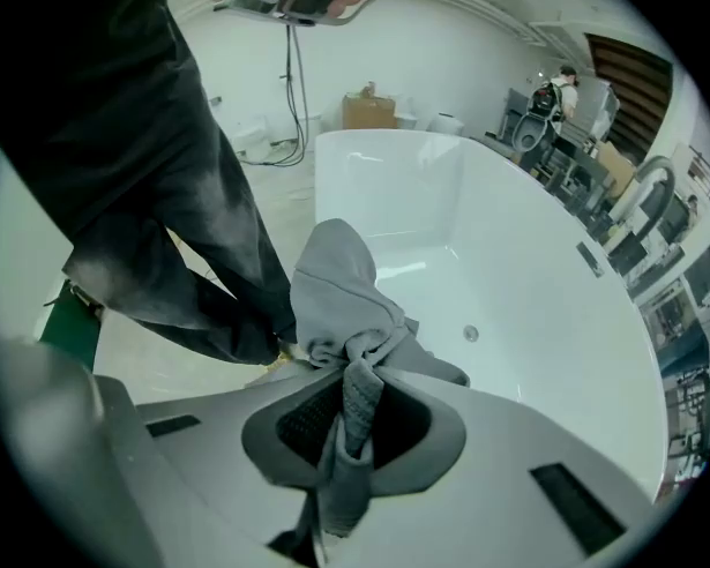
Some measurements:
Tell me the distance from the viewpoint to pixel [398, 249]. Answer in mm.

Pixel [398, 249] is at a depth of 839 mm.

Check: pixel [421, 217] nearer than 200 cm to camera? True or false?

True

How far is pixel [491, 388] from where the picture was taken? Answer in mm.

Relative to the camera, pixel [491, 388] sits at a depth of 485 mm.

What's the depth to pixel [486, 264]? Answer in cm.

Pixel [486, 264] is at a depth of 63.6 cm.

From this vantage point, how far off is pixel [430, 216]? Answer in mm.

Along the camera's viewing axis, pixel [430, 216] is 778 mm out.

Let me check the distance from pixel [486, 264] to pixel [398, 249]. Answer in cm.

The direct distance between pixel [486, 264] and pixel [398, 249] works out to 41.1 cm.

